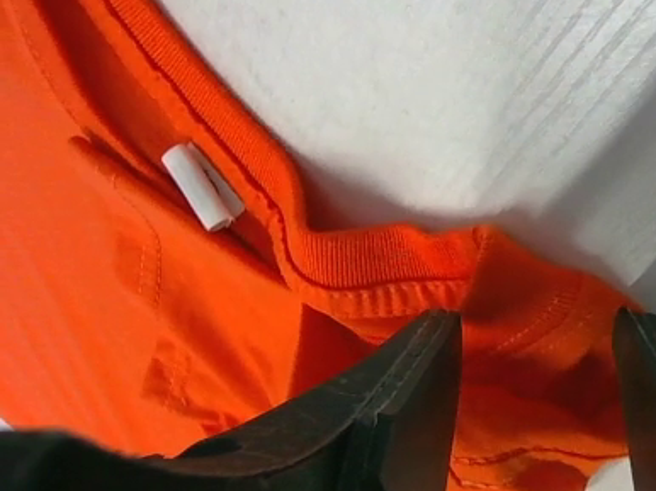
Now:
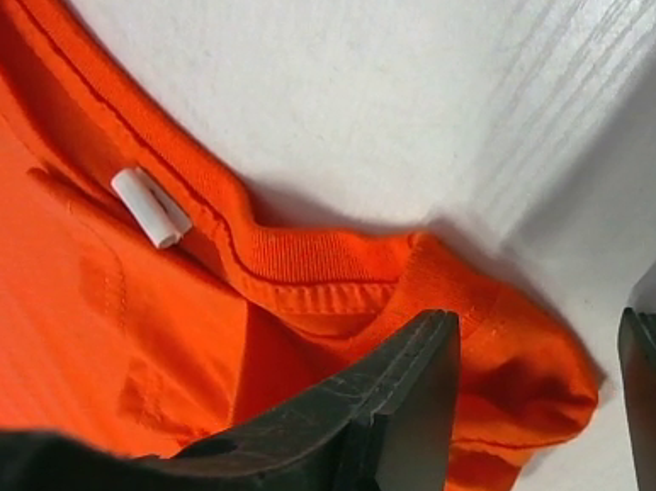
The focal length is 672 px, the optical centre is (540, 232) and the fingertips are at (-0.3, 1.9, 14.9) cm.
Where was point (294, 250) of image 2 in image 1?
[350, 251]
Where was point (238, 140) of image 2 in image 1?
[306, 110]
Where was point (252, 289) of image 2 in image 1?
[305, 292]
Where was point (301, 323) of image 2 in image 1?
[357, 326]
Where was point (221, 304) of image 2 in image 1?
[270, 295]
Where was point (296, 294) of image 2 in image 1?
[352, 299]
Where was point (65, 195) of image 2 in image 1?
[109, 168]
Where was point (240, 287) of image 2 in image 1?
[293, 286]
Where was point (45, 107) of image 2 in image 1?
[94, 73]
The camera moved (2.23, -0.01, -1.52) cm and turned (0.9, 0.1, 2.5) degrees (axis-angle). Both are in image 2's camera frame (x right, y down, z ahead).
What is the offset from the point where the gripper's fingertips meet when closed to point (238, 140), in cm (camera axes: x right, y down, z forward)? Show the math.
In image 1: (306, 110)
Lens distortion: small
Corrected for the turn = (306, 110) rotated by (-0.9, -0.1, -2.5) degrees = (300, 131)
Shift in x = 300 - 238 = 62 px
Pixels from centre = 300 - 540 = -240 px
Depth = (focal length * move right - pixels from centre * move ahead) / shift = (672 * 2.23 - (-240) * (-1.52)) / 62 = (1498.56 - 364.8) / 62 = 1133.76 / 62 = 18.3 cm
Right of the camera = (x - centre x) * depth / focal length = (238 - 540) * 18.3 / 672 = -8.2 cm
Down from the camera = (y - centre y) * depth / focal length = (140 - 232) * 18.3 / 672 = -2.5 cm
Offset = (right, down, depth) - fingertips = (-8.2, -2.5, 18.3) - (-0.3, 1.9, 14.9) = (-7.9, -4.4, 3.4) cm
Is that point where the fingertips would close? no
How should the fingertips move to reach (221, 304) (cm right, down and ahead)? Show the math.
In image 1: (270, 295)
Lens distortion: small
Corrected for the turn = (270, 295) rotated by (-0.9, -0.1, -2.5) degrees = (271, 317)
Shift in x = 271 - 221 = 50 px
Pixels from centre = 271 - 540 = -269 px
Depth = (focal length * move right - pixels from centre * move ahead) / shift = (672 * 2.23 - (-269) * (-1.52)) / 50 = (1498.56 - 408.88) / 50 = 1089.68 / 50 = 21.8 cm
Right of the camera = (x - centre x) * depth / focal length = (221 - 540) * 21.8 / 672 = -10.3 cm
Down from the camera = (y - centre y) * depth / focal length = (304 - 232) * 21.8 / 672 = 2.3 cm
Offset = (right, down, depth) - fingertips = (-10.3, 2.3, 21.8) - (-0.3, 1.9, 14.9) = (-10.0, 0.4, 6.9) cm
Is that point where the fingertips would close? no
